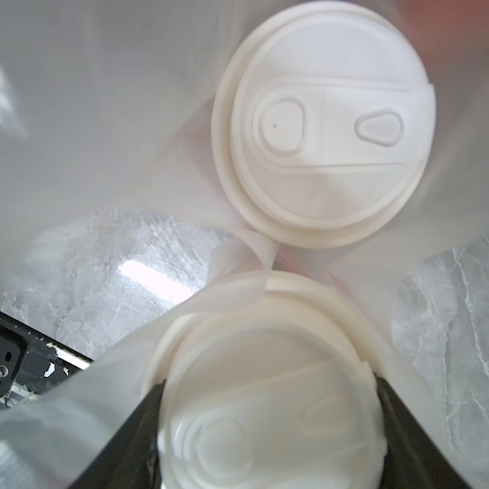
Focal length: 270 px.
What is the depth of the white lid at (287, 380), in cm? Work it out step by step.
Real size: about 7.3 cm
Edge pixels: (146, 380), (374, 380)
Size in pixels = 374 - 146 = 228 px
Depth = focal length * real size / size in pixels = 270 * 7.3 / 228 = 8.6 cm
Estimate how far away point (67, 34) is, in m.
0.266
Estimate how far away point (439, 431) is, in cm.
31.2
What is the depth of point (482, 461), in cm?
31.8
